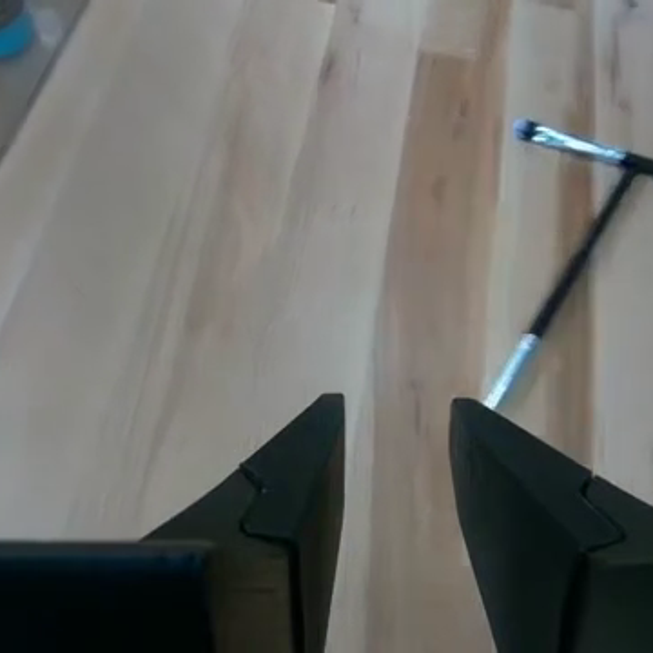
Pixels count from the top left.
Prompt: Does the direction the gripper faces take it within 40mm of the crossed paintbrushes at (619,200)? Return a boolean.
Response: false

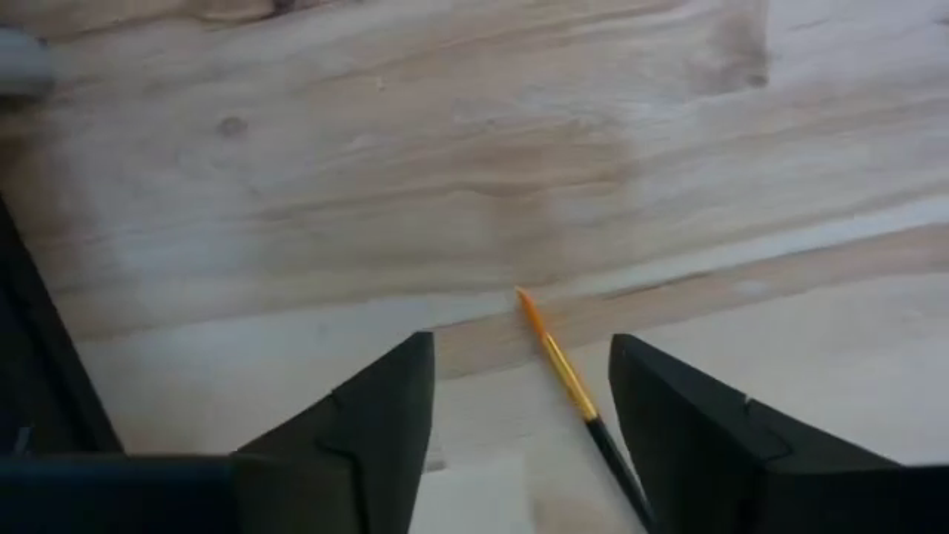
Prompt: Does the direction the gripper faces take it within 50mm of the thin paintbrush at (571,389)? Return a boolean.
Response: true

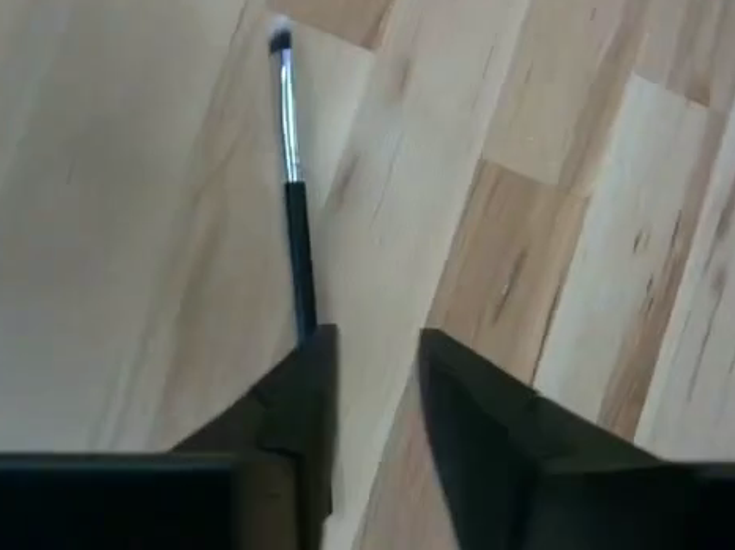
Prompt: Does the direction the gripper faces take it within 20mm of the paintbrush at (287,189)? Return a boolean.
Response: false

